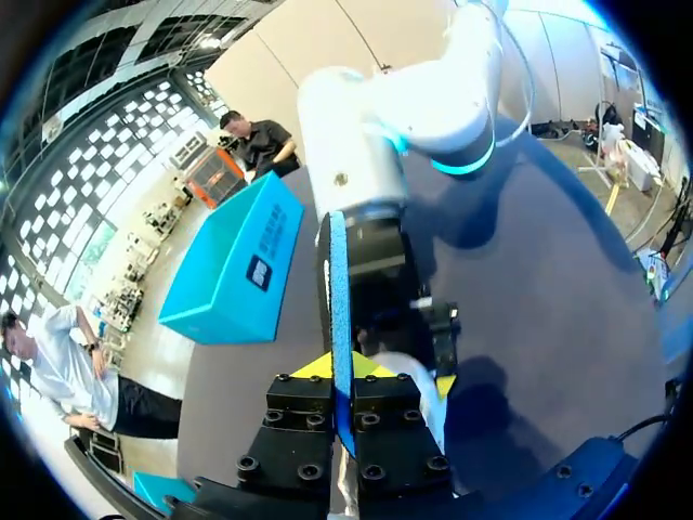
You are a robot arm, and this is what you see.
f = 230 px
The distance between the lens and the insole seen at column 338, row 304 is ninety-two millimetres.
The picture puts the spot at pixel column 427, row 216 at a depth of three hundred seventy-nine millimetres.
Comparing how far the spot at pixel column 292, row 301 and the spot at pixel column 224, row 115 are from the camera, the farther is the spot at pixel column 224, row 115.
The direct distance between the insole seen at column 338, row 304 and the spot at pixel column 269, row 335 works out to three hundred thirty-three millimetres.
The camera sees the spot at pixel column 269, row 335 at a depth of three hundred seventy-nine millimetres.
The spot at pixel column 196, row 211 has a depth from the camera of five thousand three hundred forty-two millimetres.
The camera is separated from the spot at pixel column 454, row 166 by two hundred eighteen millimetres.
